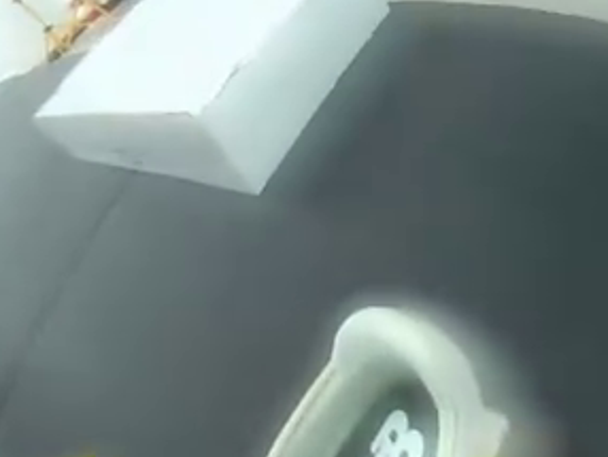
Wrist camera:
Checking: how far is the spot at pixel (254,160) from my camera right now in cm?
Depth: 37.8 cm.

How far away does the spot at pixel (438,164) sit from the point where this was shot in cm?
The camera is 33.0 cm from the spot at pixel (438,164).

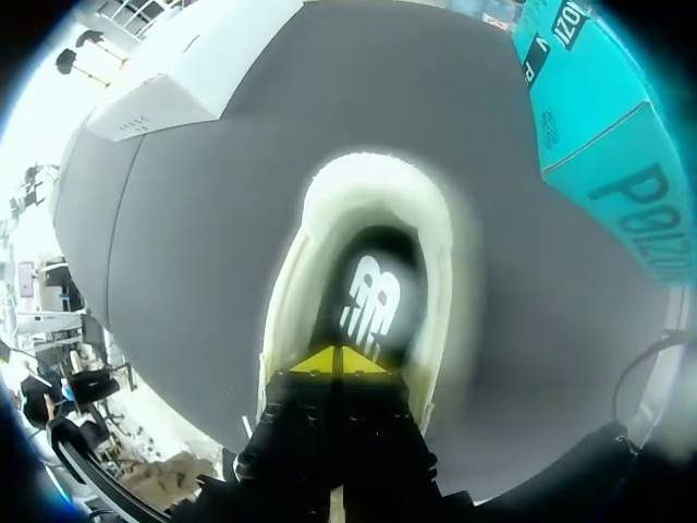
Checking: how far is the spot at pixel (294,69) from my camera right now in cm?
Depth: 18.7 cm.

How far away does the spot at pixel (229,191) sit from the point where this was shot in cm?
The camera is 19.4 cm from the spot at pixel (229,191).

